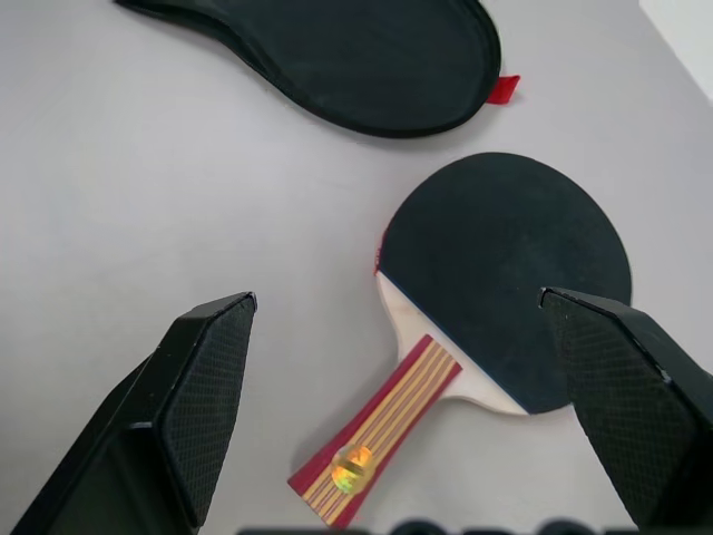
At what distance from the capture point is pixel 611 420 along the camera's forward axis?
0.076 m

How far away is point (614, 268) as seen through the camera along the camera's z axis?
266mm

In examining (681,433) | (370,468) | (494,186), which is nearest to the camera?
(681,433)

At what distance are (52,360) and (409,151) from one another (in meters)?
0.227

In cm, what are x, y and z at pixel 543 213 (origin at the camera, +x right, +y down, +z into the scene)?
(11.9, -3.3, 26.8)

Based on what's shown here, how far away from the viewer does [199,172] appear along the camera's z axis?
0.811 ft

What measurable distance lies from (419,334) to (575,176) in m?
0.177

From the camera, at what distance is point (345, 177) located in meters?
0.266

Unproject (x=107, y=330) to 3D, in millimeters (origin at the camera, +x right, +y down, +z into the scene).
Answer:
(-115, 30, 209)

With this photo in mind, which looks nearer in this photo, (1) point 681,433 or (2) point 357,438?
(1) point 681,433

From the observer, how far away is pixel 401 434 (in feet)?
0.654

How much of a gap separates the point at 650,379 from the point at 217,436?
0.072m

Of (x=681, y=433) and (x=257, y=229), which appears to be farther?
(x=257, y=229)

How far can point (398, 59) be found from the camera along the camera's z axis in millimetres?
305

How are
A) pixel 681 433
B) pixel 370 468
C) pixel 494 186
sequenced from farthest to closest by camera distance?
pixel 494 186 > pixel 370 468 > pixel 681 433

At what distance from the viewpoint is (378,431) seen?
0.643ft

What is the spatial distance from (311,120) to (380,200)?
6.8cm

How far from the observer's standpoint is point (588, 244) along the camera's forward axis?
26.7cm

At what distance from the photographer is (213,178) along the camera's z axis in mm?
248

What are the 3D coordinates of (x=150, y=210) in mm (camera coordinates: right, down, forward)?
(-106, -30, 233)

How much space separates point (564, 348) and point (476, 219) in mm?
169

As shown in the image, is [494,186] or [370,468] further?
[494,186]

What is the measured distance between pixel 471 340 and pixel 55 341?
202 mm
